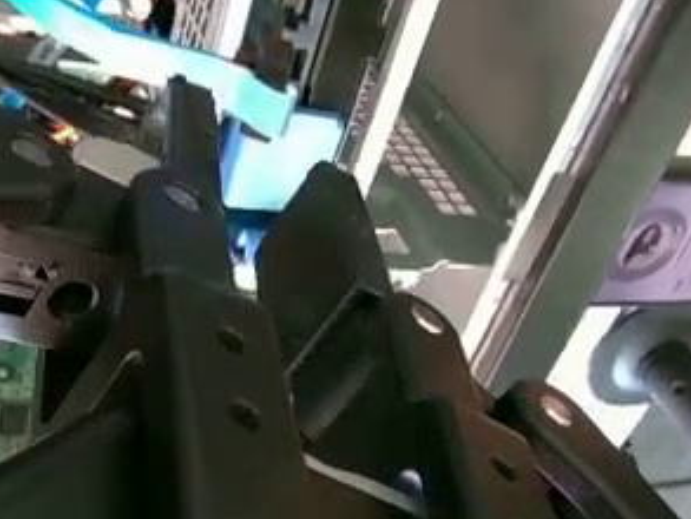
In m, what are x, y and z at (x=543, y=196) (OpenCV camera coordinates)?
(0.046, -0.015, 0.230)

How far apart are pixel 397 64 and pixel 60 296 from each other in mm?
122

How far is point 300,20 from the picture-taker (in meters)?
0.20

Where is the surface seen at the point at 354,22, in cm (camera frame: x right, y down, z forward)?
(0.2, -5.1, 20.4)

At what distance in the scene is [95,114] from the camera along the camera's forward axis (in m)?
0.27

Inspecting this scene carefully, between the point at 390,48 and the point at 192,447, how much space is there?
151 mm

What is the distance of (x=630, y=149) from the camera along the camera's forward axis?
222 mm

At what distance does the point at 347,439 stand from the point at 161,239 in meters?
0.03

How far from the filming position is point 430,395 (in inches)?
4.32

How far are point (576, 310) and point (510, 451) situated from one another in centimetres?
15.6

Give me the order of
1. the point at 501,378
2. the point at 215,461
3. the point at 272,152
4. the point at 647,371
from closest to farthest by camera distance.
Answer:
the point at 215,461, the point at 272,152, the point at 501,378, the point at 647,371

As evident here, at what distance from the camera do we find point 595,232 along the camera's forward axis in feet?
0.77

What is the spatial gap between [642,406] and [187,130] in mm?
514

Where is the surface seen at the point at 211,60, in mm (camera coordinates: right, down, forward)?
(-22, -33, 152)

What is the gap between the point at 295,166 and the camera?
0.705ft

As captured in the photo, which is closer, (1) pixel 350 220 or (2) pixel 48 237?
(2) pixel 48 237

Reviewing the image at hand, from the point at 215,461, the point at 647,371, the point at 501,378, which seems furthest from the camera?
the point at 647,371

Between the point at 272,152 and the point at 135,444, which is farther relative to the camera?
the point at 272,152

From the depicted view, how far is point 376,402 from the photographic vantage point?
0.370ft

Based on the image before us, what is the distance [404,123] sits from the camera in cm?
31.4

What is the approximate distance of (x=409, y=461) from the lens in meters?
0.10

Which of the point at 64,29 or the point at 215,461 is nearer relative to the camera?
the point at 215,461
